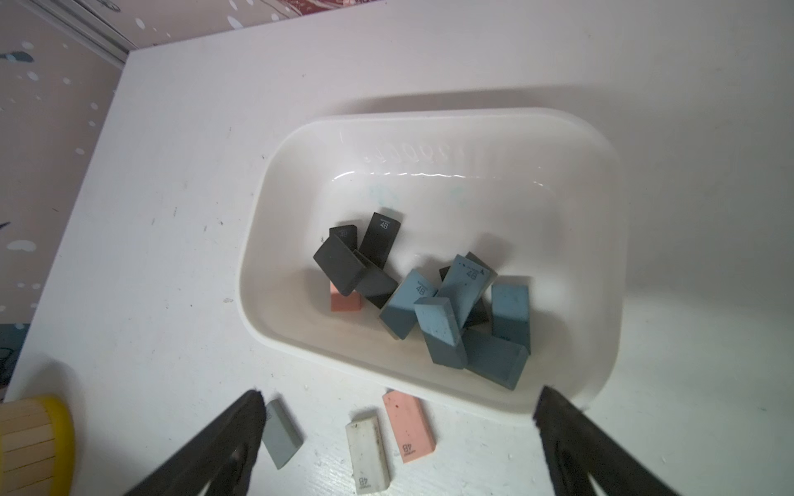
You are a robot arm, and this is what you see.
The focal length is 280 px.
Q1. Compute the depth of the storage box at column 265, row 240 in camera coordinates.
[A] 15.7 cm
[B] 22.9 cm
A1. B

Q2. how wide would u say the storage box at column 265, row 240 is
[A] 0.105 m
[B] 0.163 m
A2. B

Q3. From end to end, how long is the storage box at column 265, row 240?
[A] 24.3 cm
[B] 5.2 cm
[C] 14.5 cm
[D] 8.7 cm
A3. A

